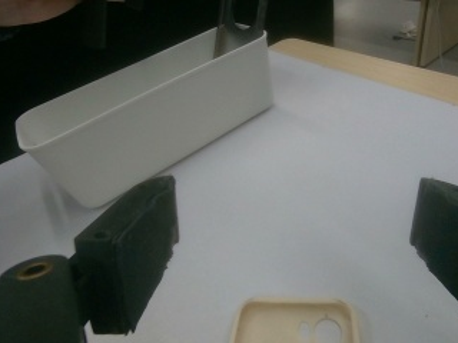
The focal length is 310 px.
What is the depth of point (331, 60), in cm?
53.8
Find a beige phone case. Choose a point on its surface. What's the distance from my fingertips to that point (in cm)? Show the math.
Where the fingertips would meet: pixel (290, 189), depth: about 11.2 cm
Beige phone case: pixel (295, 322), depth: about 21.1 cm
Ahead = object depth - fingertip depth = 21.1 - 11.2 = 9.9 cm
Right of the fingertips: about 1.1 cm
Down from the fingertips: about 9.6 cm
Distance = sqrt(ahead^2 + right^2 + down^2) = sqrt(9.9^2 + 1.1^2 + 9.6^2) = 13.8 cm
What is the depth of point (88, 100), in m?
0.360
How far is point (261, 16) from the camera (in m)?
0.359
